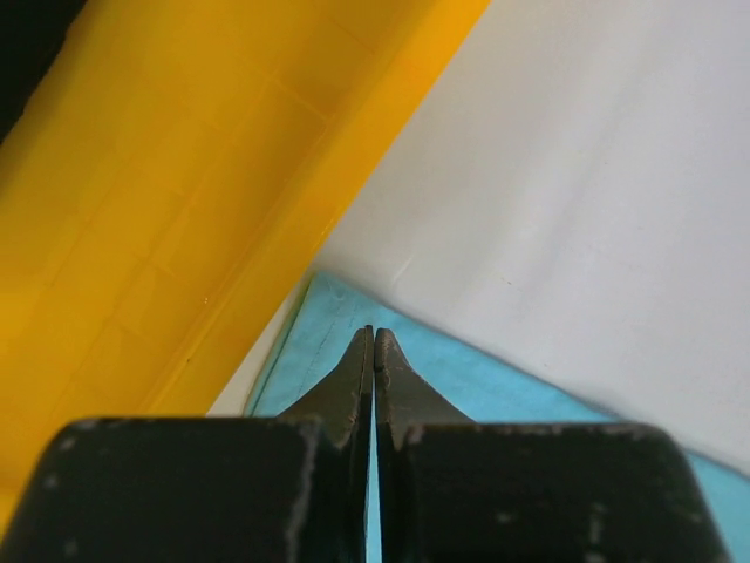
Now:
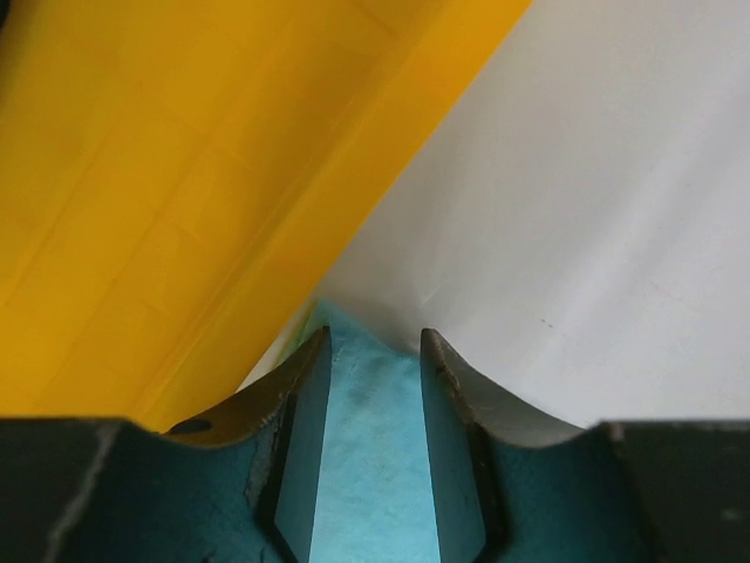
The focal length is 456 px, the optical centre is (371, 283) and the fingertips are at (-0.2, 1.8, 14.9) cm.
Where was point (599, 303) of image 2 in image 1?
[546, 261]
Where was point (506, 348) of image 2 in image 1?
[473, 298]
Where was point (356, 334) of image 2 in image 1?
[351, 295]
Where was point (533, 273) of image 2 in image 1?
[492, 238]
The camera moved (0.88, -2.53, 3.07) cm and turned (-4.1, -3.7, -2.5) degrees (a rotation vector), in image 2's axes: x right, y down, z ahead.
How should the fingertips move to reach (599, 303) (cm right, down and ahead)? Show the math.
Match in image 1: (546, 261)
Lens distortion: small
Corrected for the turn = (546, 261) rotated by (4.1, 3.7, 2.5) degrees = (583, 236)
Disparity in y = 236 - 303 = -67 px
Pixels from centre = 236 - 283 = -47 px
Depth = (focal length × move down - pixels from centre × move ahead) / disparity = (456 × (-2.53) - (-47) × 3.07) / (-67) = (-1153.68 - (-144.29)) / (-67) = -1009.39 / (-67) = 15.1 cm
Right of the camera ≈ 7.7 cm
Down from the camera ≈ 0.7 cm
From the fingertips = (right, down, depth) - fingertips = (7.7, 0.7, 15.1) - (-0.2, 1.8, 14.9) = (7.9, -1.1, 0.2) cm
Between the fingers? no
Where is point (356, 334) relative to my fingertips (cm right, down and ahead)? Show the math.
Match in image 1: (351, 295)
Lens distortion: small
Corrected for the turn = (351, 295) rotated by (4.1, 3.7, 2.5) degrees = (381, 262)
Disparity in y = 262 - 334 = -72 px
Pixels from centre = 262 - 283 = -21 px
Depth = (focal length × move down - pixels from centre × move ahead) / disparity = (456 × (-2.53) - (-21) × 3.07) / (-72) = (-1153.68 - (-64.47)) / (-72) = -1089.21 / (-72) = 15.1 cm
Right of the camera = (x - centre x) × depth / focal length = (356 - 371) × 15.1 / 456 = -0.5 cm
Down from the camera = (y - centre y) × depth / focal length = (334 - 283) × 15.1 / 456 = 1.7 cm
From the fingertips = (right, down, depth) - fingertips = (-0.5, 1.7, 15.1) - (-0.2, 1.8, 14.9) = (-0.3, -0.1, 0.2) cm
Between the fingers? yes
